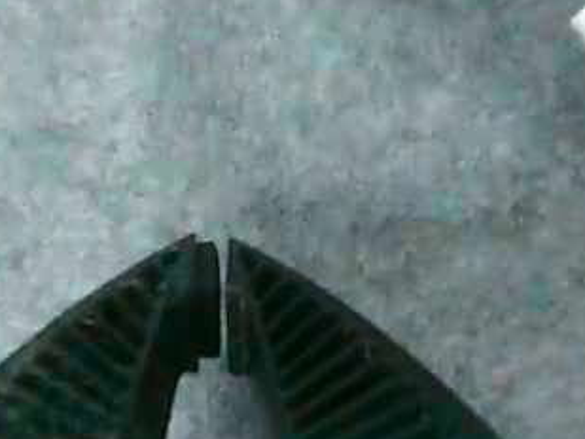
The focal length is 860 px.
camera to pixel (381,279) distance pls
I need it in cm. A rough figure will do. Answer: 14
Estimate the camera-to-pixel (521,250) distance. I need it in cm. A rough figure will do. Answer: 14
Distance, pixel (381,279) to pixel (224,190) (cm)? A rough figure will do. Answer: 3
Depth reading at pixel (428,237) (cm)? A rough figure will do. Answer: 14
